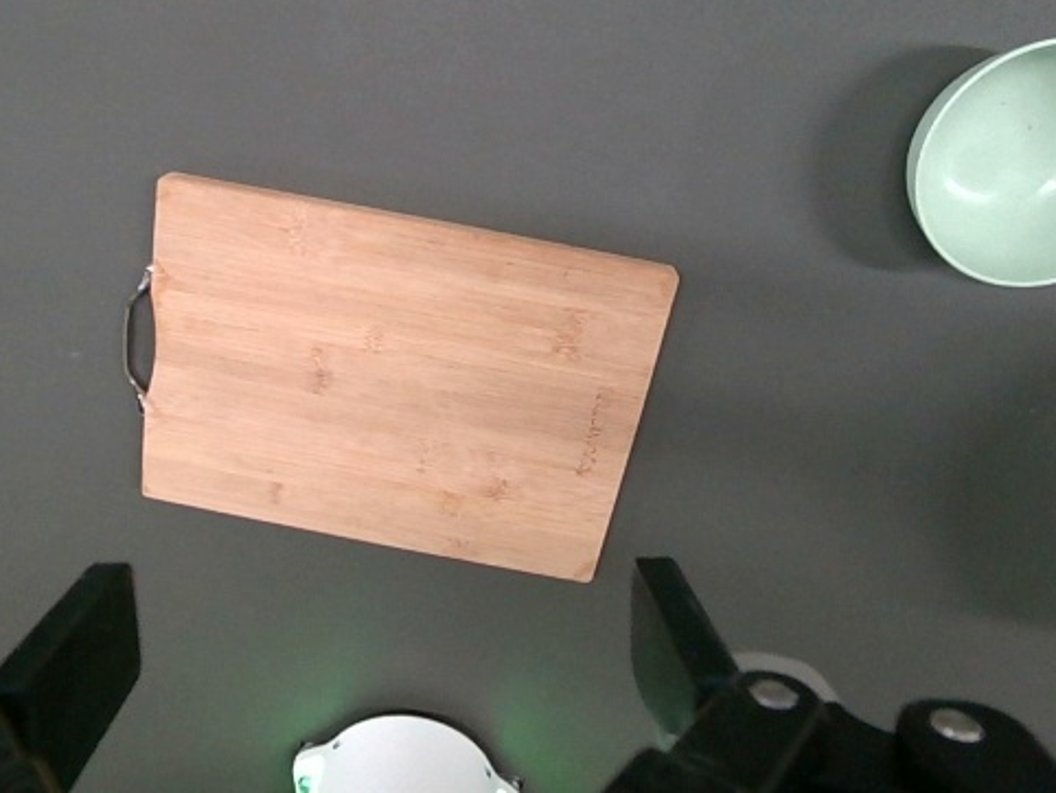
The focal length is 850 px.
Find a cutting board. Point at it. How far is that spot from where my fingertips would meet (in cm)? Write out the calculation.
Where the fingertips would meet: at (387, 615), depth ≈ 16.4 cm
Cutting board: at (382, 377), depth ≈ 56.4 cm
Ahead = object depth − fingertip depth = 56.4 − 16.4 = 40.0 cm
Right of the fingertips ≈ -2.8 cm
Down from the fingertips ≈ -0.7 cm
Total distance = √(ahead² + right² + down²) = √(40.0² + (-2.8)² + (-0.7)²) = 40.1 cm
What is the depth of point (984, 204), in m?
0.496
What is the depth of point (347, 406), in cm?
57.3
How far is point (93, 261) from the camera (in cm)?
56.5
